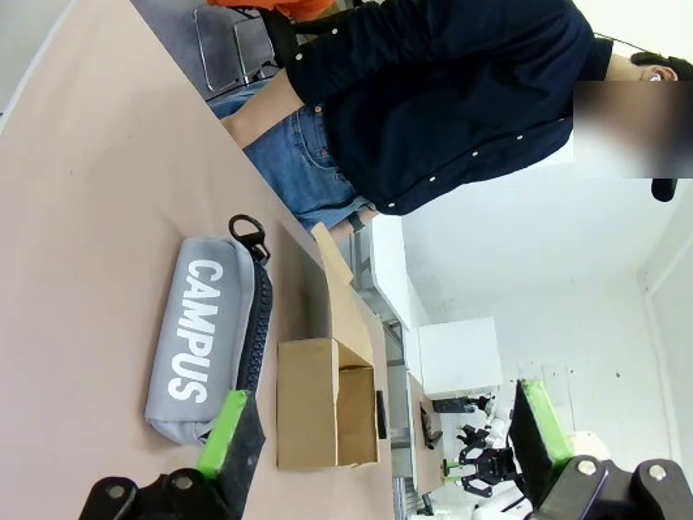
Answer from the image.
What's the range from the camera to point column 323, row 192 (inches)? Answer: Looks like 36.2in.
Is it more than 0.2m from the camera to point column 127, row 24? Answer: Yes
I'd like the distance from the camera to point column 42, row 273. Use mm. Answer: 302mm or so.
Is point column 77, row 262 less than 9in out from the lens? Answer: No
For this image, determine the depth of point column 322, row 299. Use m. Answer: Close to 0.898m.
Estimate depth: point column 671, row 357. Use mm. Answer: Maybe 2871mm.
